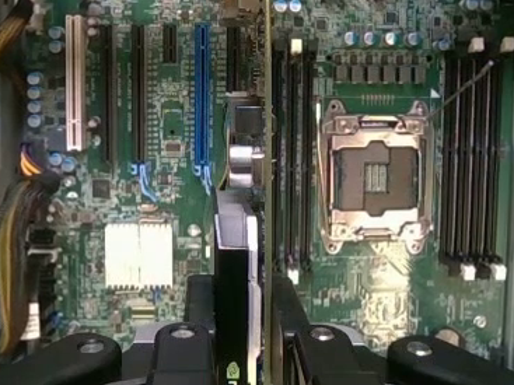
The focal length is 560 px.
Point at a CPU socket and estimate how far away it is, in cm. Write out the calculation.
Location: (373, 156)
Opposite edges: (374, 239), (376, 114)
Size in the image = √((376 - 374)² + (239 - 114)²) = 125 px
True size ≈ 8.3 cm
Distance = focal length × true size / size in the image = 560 × 8.3 / 125 = 37.2 cm
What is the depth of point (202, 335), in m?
0.115
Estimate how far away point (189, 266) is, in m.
0.369
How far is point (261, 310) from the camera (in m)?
0.145
